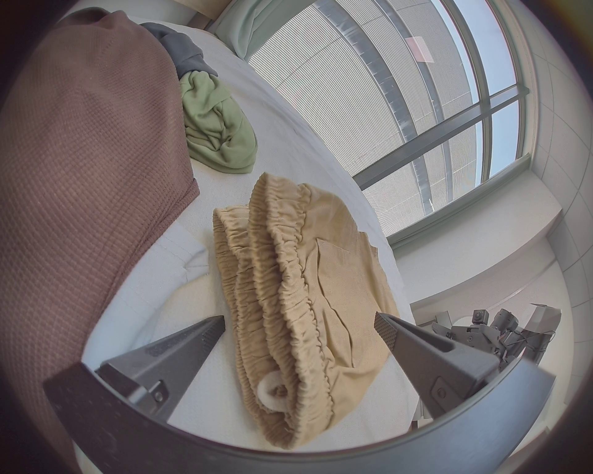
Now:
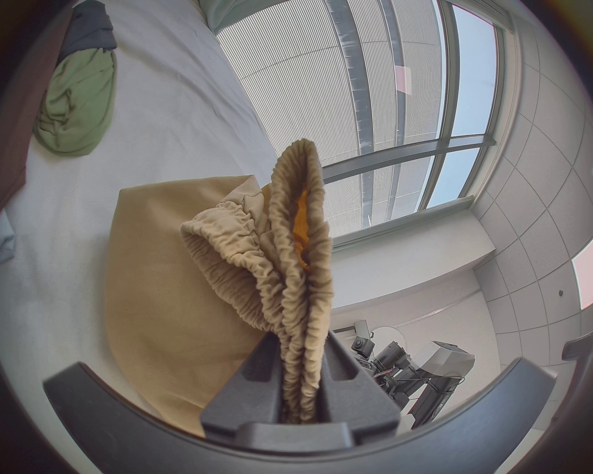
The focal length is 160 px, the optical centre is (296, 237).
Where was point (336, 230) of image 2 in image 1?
[400, 223]
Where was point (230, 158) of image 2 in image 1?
[322, 169]
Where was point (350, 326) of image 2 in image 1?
[432, 320]
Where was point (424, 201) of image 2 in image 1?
[485, 171]
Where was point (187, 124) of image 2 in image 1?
[291, 144]
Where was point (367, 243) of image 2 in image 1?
[438, 229]
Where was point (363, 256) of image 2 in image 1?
[437, 243]
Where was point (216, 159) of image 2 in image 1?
[317, 171]
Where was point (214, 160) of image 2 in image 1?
[317, 172]
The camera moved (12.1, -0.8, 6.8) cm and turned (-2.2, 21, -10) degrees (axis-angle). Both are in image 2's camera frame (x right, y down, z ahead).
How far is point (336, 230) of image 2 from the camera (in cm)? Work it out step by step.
Same point in image 1: (400, 223)
Lens distortion: too large to triangulate
Depth by eye ≈ 201.8 cm
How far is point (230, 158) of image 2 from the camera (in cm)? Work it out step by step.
Same point in image 1: (322, 169)
Lens distortion: too large to triangulate
Depth by eye ≈ 38.1 cm
